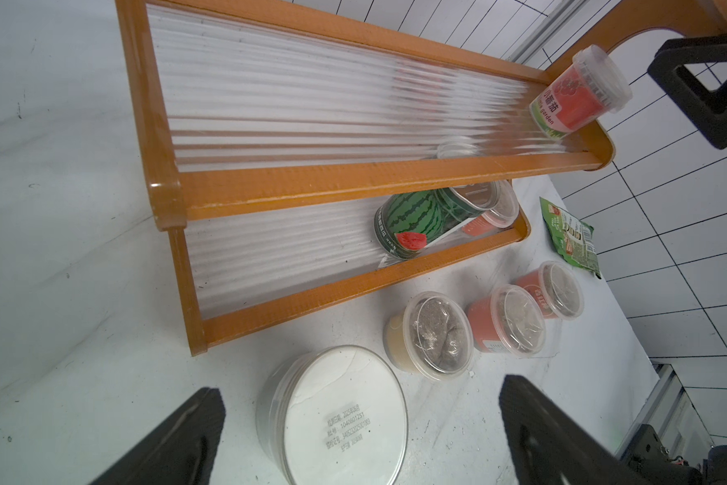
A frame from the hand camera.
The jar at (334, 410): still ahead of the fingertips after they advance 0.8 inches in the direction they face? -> yes
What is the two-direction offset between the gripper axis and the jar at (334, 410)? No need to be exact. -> 0 inches to the left, 3 inches down
